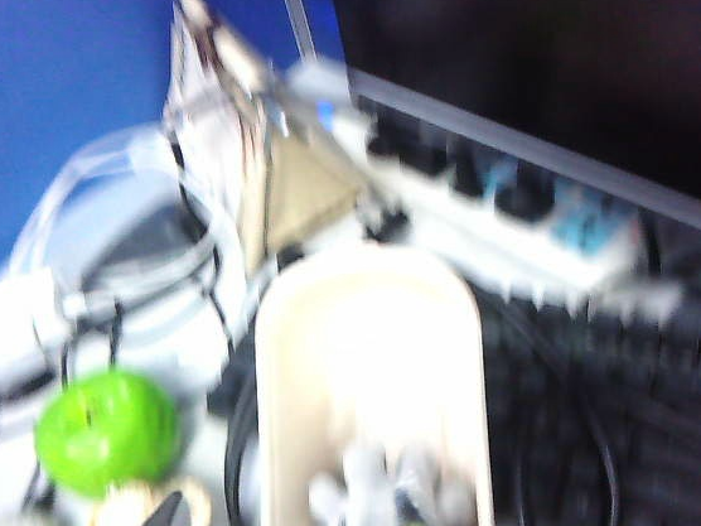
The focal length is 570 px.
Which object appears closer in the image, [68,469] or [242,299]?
[68,469]

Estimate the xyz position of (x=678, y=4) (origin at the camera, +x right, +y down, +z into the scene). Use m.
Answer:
(0.112, -0.088, 0.198)

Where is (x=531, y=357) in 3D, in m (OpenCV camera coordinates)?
(0.101, 0.053, 0.322)

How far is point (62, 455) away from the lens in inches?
12.34

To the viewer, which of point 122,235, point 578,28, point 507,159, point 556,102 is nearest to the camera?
point 578,28

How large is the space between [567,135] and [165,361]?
0.31m

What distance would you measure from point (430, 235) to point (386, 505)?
0.685 ft

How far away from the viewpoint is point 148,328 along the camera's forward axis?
44.7 centimetres

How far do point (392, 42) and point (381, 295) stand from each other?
137 millimetres

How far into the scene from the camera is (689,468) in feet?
0.91

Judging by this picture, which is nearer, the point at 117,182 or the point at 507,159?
the point at 507,159

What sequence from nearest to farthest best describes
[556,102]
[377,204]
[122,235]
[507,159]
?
[556,102] → [507,159] → [377,204] → [122,235]

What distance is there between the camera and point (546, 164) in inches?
11.36

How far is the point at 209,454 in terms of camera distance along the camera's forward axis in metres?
0.37

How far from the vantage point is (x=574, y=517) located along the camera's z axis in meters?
0.28

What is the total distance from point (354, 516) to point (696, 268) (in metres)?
0.26

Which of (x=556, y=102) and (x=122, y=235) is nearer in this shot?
(x=556, y=102)

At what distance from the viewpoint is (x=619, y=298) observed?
350 mm

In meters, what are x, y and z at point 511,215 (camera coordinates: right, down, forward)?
(0.113, -0.034, 0.405)

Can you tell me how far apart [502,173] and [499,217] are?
3.2 cm

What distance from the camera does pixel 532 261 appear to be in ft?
1.26

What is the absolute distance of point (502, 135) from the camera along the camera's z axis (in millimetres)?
298

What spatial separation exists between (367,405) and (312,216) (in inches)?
6.87
